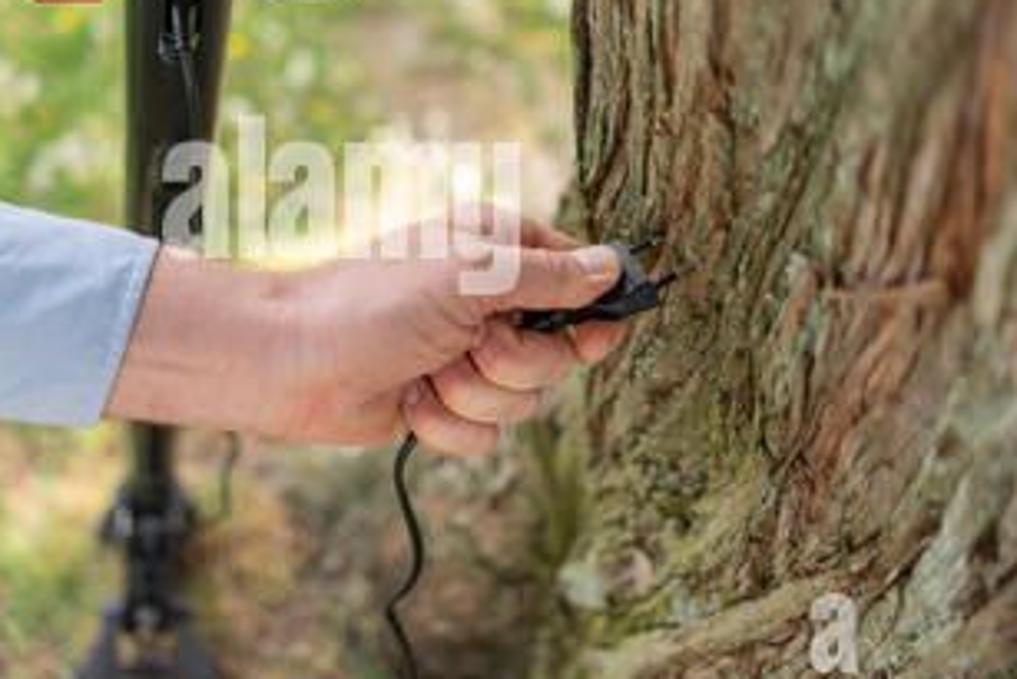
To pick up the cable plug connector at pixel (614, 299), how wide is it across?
Something like 0.028 m.

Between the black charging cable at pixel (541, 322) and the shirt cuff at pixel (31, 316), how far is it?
Somewhere around 0.193 m.

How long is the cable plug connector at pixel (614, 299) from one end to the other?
About 0.059 m.

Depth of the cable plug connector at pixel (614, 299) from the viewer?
Its depth is about 0.640 m.

